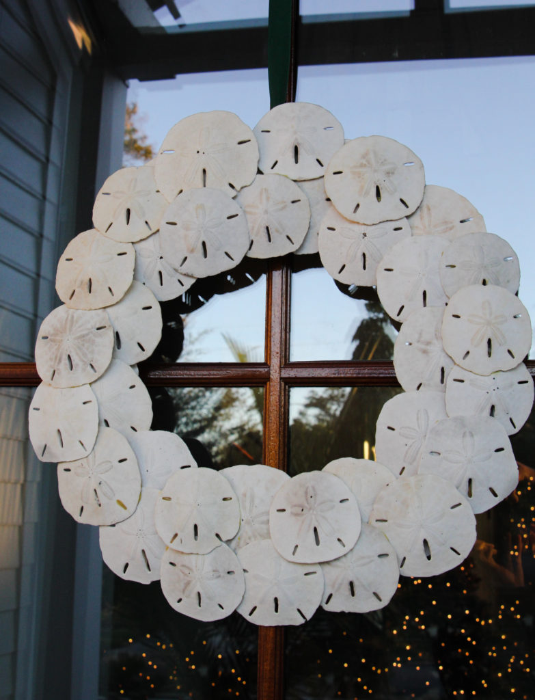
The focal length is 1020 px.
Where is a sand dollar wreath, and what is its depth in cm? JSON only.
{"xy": [264, 505], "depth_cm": 91.7}
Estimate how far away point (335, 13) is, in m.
1.09
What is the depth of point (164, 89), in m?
1.11
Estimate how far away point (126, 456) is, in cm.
92.8
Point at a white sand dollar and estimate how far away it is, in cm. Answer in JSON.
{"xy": [424, 524], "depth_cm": 88.6}
